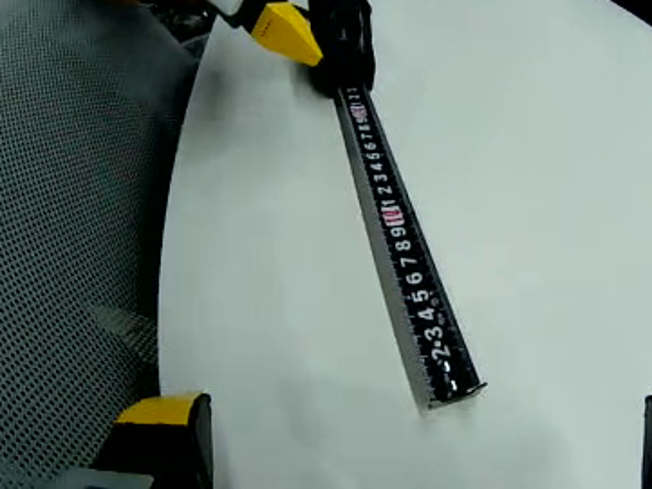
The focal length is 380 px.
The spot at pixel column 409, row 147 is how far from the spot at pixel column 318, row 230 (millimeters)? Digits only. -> 87
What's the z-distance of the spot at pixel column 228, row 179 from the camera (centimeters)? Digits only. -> 26.3
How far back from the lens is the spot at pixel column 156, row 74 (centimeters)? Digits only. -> 32.3
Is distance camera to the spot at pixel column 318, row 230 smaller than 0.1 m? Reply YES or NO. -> NO
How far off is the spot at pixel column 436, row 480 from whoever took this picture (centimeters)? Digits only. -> 14.2
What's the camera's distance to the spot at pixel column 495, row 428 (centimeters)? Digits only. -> 14.8
